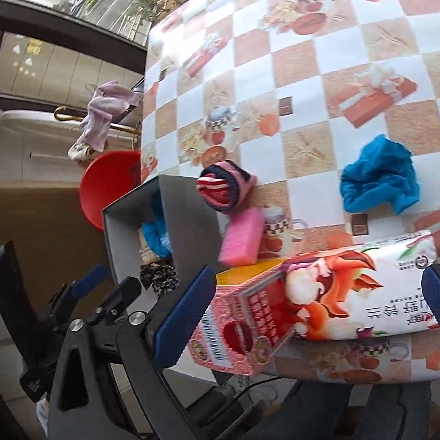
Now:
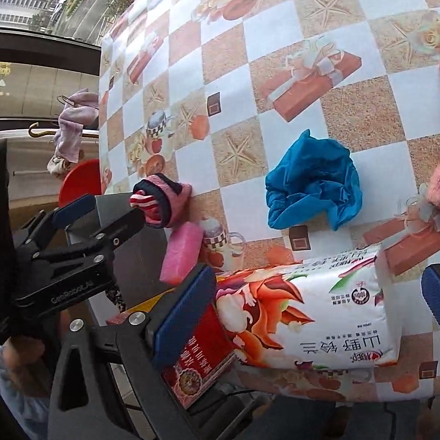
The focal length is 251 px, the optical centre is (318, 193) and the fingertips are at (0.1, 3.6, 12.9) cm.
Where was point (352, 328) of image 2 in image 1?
[413, 290]
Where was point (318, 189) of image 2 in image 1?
[390, 180]
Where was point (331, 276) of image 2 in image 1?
[400, 246]
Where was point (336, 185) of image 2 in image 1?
[402, 179]
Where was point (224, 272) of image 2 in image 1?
[282, 256]
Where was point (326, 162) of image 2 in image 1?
[396, 160]
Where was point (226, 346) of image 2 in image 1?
[287, 320]
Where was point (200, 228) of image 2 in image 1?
[262, 215]
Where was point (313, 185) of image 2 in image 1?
[385, 177]
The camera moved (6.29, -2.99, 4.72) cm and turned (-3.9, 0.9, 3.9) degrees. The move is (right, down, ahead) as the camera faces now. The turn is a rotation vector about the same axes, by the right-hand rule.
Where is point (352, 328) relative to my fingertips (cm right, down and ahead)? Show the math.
Match in image 1: (413, 290)
Lens distortion: significant, but it mostly cancels in the depth
Corrected for the turn = (413, 290) rotated by (3.9, -0.9, -3.9) degrees = (412, 264)
Shift in y = 264 - 328 = -64 px
Pixels from centre = 264 - 193 = 71 px
Depth = (focal length * move down - pixels from centre * move ahead) / shift = (251 * (-2.99) - 71 * 4.72) / (-64) = (-750.49 - 335.12) / (-64) = -1085.61 / (-64) = 17.0 cm
Right of the camera ≈ 2.6 cm
Down from the camera ≈ 10.3 cm
From the fingertips = (right, down, depth) - fingertips = (2.6, 10.3, 17.0) - (0.1, 3.6, 12.9) = (2.5, 6.7, 4.1) cm
Would the fingertips close on that exact spot? no
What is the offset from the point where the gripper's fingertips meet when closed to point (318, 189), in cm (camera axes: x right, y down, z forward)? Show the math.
Match in image 1: (390, 180)
Lens distortion: small
Corrected for the turn = (390, 180) rotated by (3.9, -0.9, -3.9) degrees = (385, 158)
Shift in x = 385 - 318 = 67 px
Pixels from centre = 385 - 318 = 67 px
Depth = (focal length * move right - pixels from centre * move ahead) / shift = (251 * 6.29 - 67 * 4.72) / 67 = (1578.79 - 316.24) / 67 = 1262.55 / 67 = 18.8 cm
Right of the camera = (x - centre x) * depth / focal length = (318 - 318) * 18.8 / 251 = 0.0 cm
Down from the camera = (y - centre y) * depth / focal length = (189 - 193) * 18.8 / 251 = -0.3 cm
From the fingertips = (right, down, depth) - fingertips = (0.0, -0.3, 18.8) - (0.1, 3.6, 12.9) = (-0.1, -3.9, 5.9) cm
Would the fingertips close on that exact spot? no
